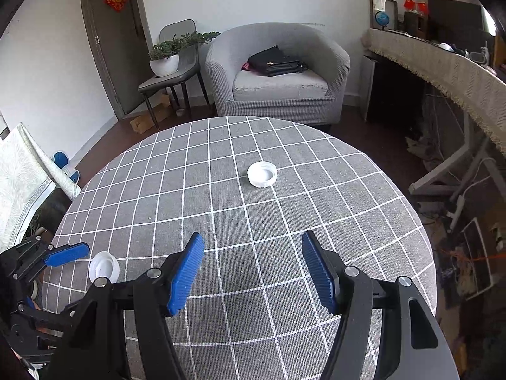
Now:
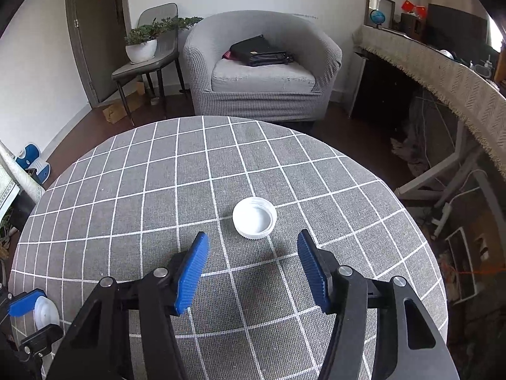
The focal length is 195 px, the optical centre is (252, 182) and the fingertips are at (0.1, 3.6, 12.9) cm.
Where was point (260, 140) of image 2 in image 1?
[269, 131]
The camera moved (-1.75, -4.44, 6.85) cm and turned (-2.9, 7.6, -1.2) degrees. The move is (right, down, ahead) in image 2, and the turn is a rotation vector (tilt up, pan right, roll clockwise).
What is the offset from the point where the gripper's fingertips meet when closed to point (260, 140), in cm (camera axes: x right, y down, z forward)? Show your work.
Match in image 1: (269, 131)
Lens distortion: too large to triangulate
Depth by eye ~ 20.4 cm
Right of the camera = (x - centre x) * depth / focal length = (260 - 252) * 20.4 / 195 = 0.8 cm
Down from the camera = (y - centre y) * depth / focal length = (140 - 182) * 20.4 / 195 = -4.4 cm
Offset = (right, down, depth) - fingertips = (0.8, -4.4, 20.4) - (0.1, 3.6, 12.9) = (0.7, -8.0, 7.5) cm
Would the fingertips close on that exact spot? no
